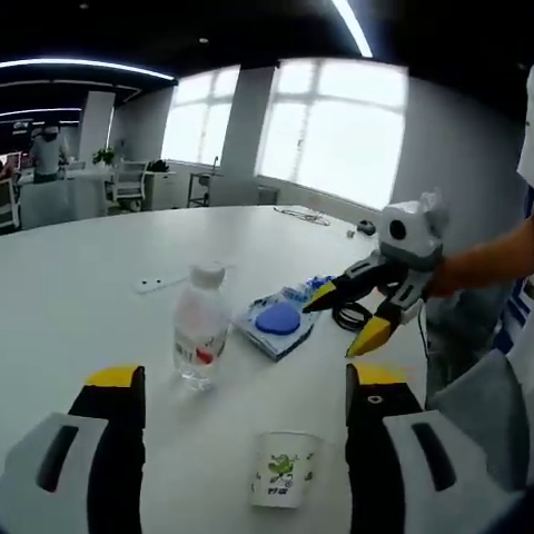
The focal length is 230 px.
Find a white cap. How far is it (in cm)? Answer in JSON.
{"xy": [206, 277], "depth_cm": 21.8}
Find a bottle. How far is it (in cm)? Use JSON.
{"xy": [203, 310], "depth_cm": 22.6}
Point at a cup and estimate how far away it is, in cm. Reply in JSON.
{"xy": [289, 453], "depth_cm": 15.9}
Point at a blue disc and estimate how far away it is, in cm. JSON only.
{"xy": [279, 319], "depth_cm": 44.1}
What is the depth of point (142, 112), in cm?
433.5
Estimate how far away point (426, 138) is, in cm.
156.8
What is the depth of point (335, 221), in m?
1.784
